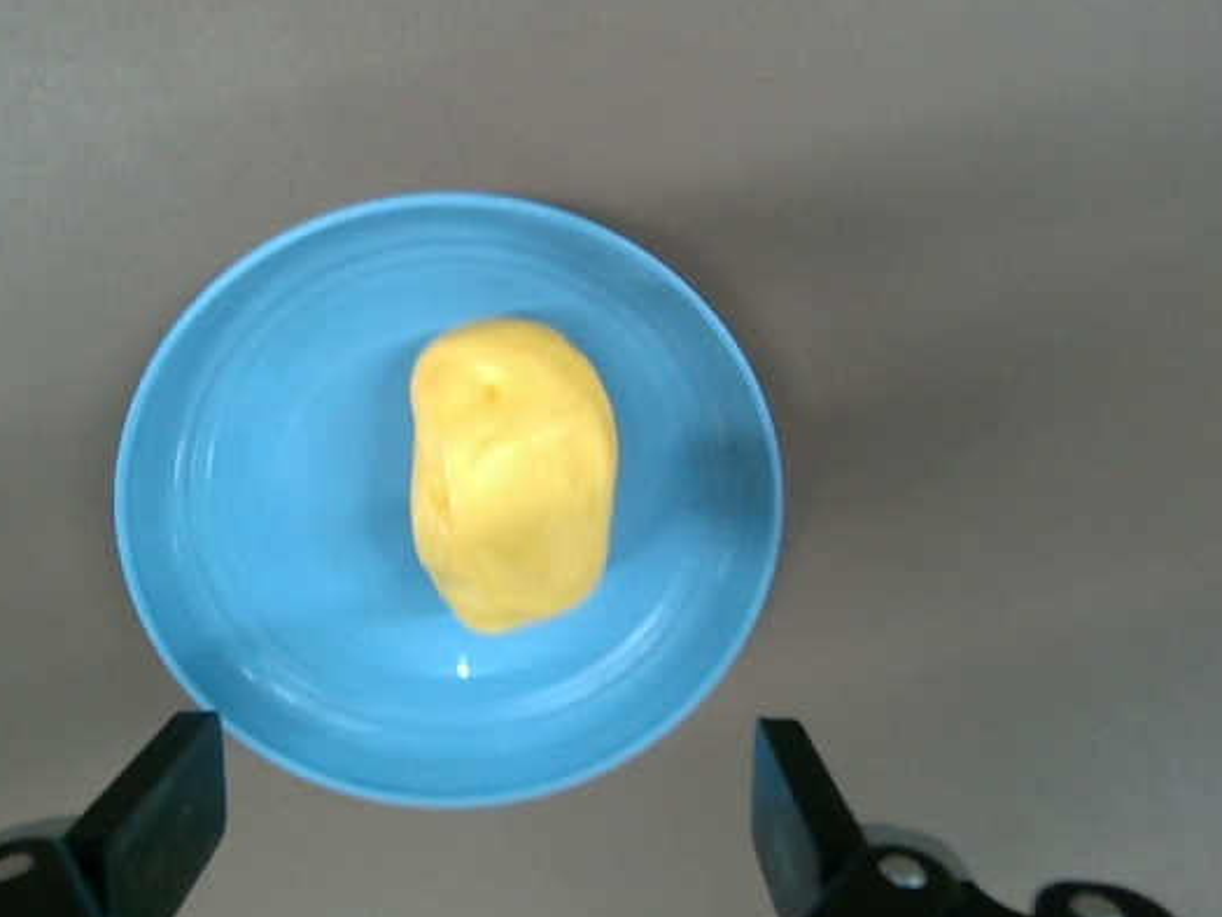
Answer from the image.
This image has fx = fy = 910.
Query: If this photo were printed across a two-page spread, which page would the light-blue plate @ (288,603) be on, left or right?
Result: left
Query: If an opening were sized for the yellow potato but the light-blue plate @ (288,603) needed to pass through, would it be too wide or too narrow?
Result: too narrow
Query: If a gripper can open just wide enough to grasp the light-blue plate @ (288,603), can it open wide enough to grasp the yellow potato?
Result: yes
